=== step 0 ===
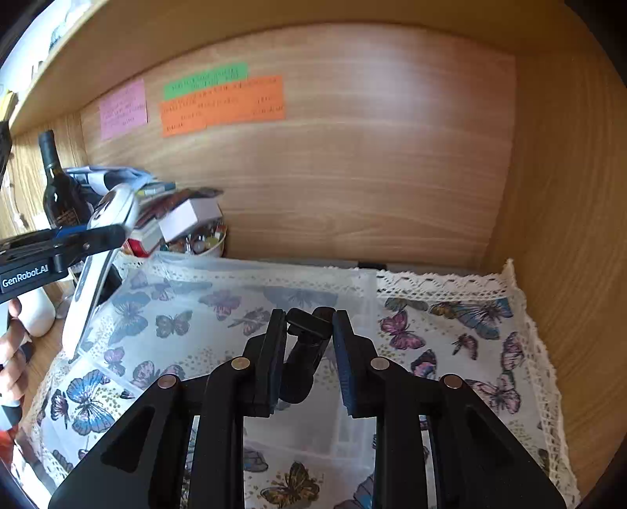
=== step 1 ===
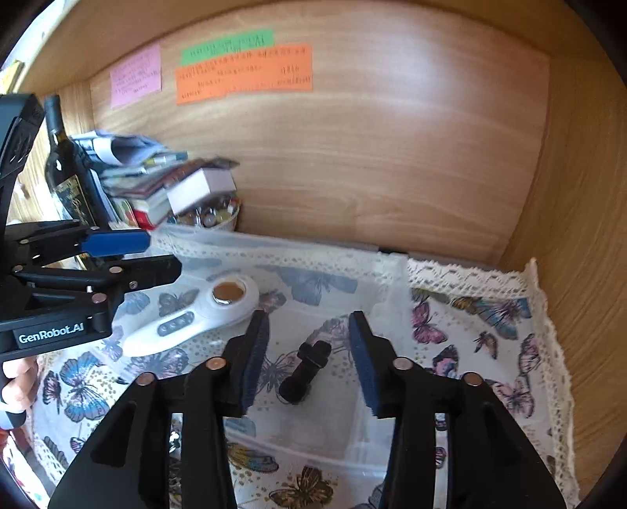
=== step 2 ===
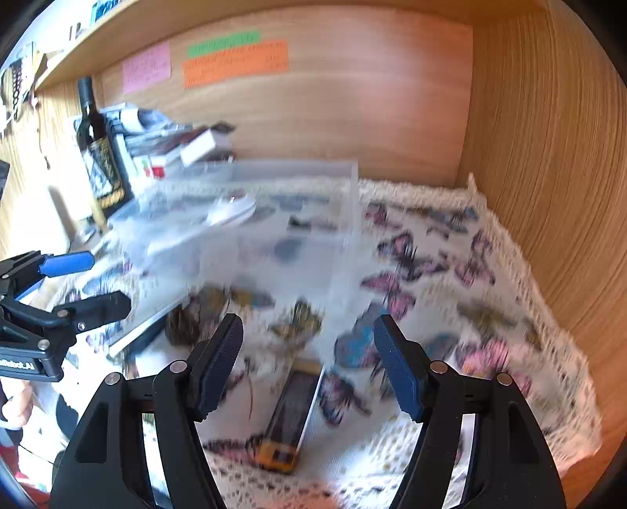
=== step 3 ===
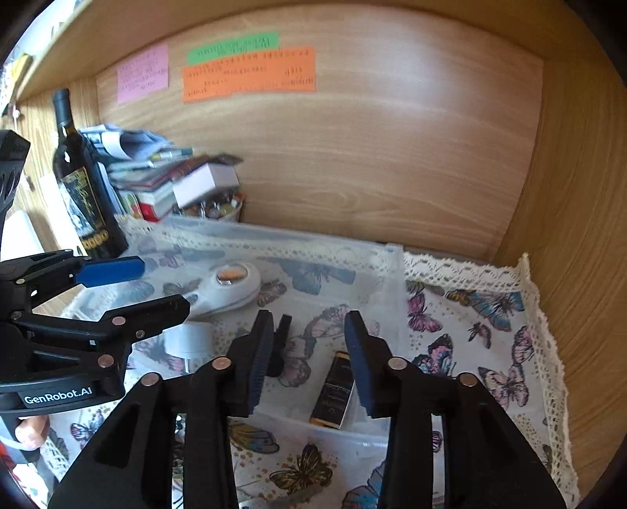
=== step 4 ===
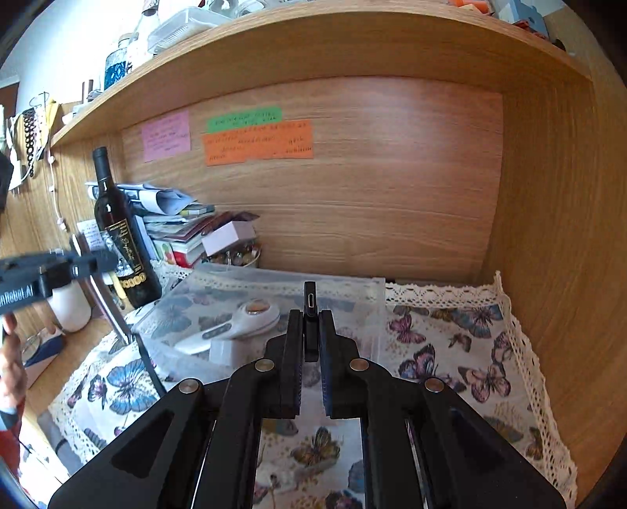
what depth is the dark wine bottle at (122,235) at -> around 30.2 centimeters
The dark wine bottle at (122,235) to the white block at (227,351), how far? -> around 26.1 centimeters
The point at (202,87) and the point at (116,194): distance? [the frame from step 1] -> around 19.0 centimeters
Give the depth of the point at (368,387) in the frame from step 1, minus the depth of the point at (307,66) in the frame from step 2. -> -23.0 centimeters
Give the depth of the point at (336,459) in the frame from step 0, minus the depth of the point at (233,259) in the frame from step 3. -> -16.2 centimeters
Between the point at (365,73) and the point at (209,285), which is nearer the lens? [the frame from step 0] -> the point at (365,73)
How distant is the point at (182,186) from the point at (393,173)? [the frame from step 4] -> around 40.6 centimeters
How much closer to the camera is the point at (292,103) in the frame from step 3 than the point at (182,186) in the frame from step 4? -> 17.4 centimeters
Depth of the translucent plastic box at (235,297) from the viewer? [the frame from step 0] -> around 29.3 centimeters
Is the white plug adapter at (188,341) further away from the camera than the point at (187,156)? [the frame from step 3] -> no
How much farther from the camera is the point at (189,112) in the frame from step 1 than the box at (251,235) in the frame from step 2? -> 10.8 centimeters
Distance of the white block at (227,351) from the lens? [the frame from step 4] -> around 22.9 centimeters
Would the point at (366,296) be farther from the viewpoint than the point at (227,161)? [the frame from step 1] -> no
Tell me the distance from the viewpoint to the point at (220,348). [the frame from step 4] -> around 23.3 centimeters
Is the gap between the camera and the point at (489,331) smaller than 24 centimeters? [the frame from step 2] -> yes
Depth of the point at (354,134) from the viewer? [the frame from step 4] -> around 32.7 centimeters
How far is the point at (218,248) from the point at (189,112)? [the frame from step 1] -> around 21.3 centimeters
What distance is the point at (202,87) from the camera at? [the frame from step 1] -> around 25.2 centimeters
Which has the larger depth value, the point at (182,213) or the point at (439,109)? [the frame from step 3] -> the point at (182,213)
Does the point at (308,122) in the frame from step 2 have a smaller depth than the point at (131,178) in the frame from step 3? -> no
